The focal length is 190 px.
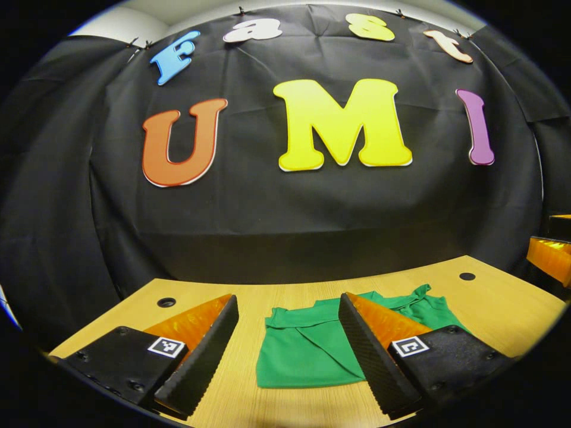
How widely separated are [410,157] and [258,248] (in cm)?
47.3

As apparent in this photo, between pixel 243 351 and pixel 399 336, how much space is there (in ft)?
0.95

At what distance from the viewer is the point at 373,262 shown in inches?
18.08

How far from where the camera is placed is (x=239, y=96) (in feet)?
1.36

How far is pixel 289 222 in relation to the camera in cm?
44.0

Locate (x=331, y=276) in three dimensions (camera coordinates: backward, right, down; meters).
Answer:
(-0.469, 0.119, 0.187)

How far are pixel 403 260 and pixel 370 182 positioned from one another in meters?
0.27

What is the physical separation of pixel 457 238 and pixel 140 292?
972 mm

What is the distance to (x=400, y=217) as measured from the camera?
0.42 m

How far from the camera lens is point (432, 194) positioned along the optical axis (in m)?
0.41

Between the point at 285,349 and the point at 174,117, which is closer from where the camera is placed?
the point at 285,349

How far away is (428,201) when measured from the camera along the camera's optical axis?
40.7cm

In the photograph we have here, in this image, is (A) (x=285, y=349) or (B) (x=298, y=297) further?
(B) (x=298, y=297)

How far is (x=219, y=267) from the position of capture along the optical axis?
0.47m

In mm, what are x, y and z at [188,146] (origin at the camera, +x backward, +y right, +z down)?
(-435, -262, -205)

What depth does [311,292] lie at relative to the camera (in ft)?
1.40

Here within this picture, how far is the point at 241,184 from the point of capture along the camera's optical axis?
43.1cm

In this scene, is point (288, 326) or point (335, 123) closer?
point (288, 326)

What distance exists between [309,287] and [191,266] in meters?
0.33

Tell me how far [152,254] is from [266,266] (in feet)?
1.17

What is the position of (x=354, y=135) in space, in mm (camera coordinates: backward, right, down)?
(-400, 164, -216)
